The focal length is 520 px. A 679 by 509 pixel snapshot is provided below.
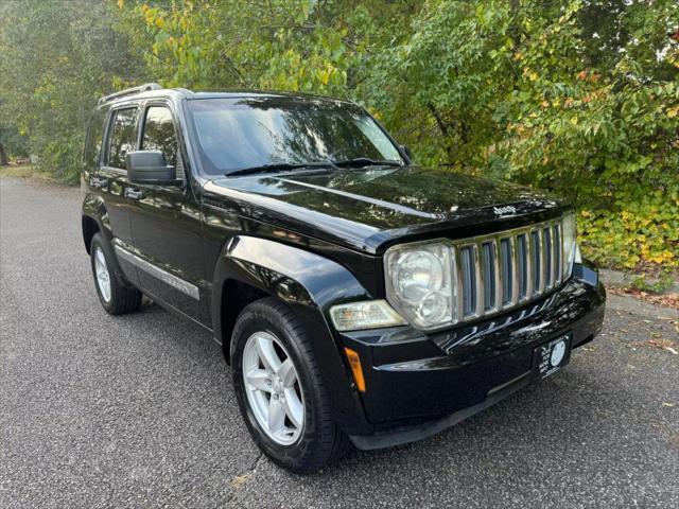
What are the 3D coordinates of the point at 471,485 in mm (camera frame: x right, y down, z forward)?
(603, 1053, 2377)

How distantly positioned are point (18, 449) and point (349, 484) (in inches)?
70.9

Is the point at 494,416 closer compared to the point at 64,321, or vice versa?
the point at 494,416

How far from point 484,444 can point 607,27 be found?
6714mm

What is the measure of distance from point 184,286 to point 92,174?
217cm

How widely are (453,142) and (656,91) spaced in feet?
8.76

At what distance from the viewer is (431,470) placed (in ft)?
8.18

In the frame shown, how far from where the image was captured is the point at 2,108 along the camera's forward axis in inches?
776

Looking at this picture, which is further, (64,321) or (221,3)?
(221,3)

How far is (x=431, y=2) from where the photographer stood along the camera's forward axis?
627 centimetres

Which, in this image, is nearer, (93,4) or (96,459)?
(96,459)

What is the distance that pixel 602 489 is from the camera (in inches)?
91.1

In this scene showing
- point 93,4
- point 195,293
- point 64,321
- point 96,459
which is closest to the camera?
point 96,459

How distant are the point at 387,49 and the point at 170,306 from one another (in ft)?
13.8

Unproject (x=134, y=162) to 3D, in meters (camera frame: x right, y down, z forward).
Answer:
(-1.18, -0.53, 2.99)

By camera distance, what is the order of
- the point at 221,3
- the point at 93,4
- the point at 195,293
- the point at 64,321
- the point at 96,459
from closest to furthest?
the point at 96,459
the point at 195,293
the point at 64,321
the point at 221,3
the point at 93,4

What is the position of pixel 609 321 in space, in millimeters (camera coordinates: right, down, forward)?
(2237, 558, 4316)

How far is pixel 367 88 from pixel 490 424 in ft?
15.4

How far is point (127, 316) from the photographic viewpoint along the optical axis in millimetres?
4812

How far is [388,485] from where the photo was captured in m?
2.40

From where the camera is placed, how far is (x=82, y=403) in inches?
128

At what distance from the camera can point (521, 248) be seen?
95.6 inches

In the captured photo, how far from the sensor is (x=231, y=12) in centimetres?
705
